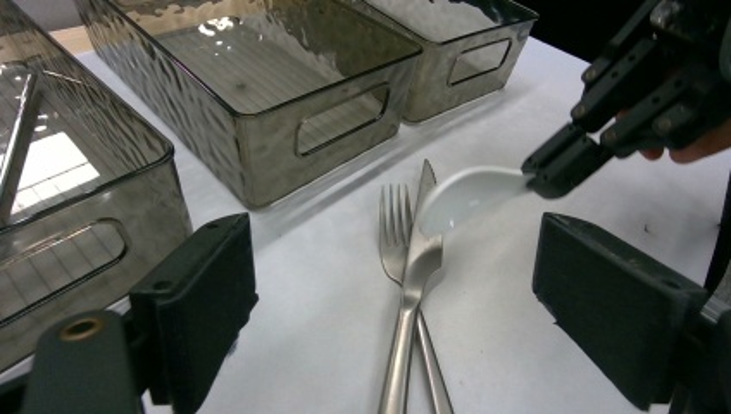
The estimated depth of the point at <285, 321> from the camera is 20 centimeters.
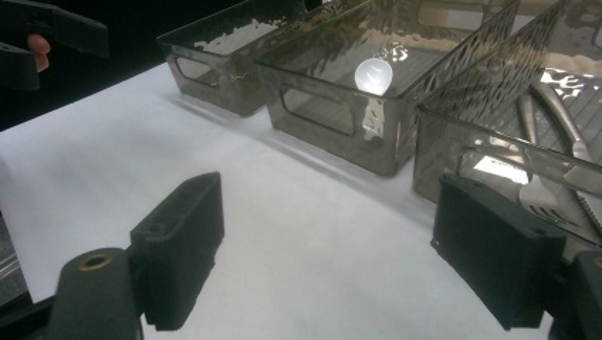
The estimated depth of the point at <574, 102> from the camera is 30 centimeters.
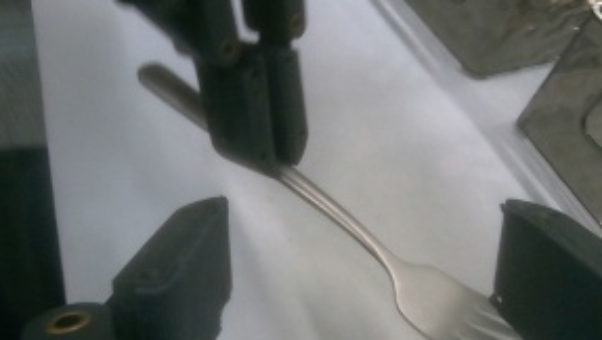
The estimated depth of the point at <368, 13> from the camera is 32 centimeters.
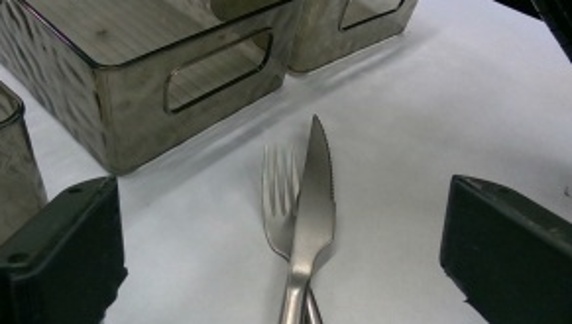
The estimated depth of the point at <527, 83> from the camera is 40 centimeters.
